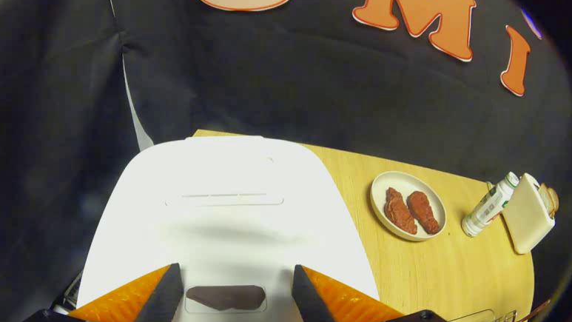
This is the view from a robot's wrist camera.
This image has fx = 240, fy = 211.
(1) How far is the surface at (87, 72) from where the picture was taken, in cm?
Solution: The depth is 47.0 cm.
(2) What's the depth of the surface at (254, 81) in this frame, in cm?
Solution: 65.3 cm from the camera.
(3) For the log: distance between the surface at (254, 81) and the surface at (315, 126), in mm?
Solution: 237 mm or so.
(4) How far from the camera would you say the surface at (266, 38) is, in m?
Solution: That's 0.559 m.
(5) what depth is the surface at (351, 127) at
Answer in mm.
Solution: It's 690 mm away.
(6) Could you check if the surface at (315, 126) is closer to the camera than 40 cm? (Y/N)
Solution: N
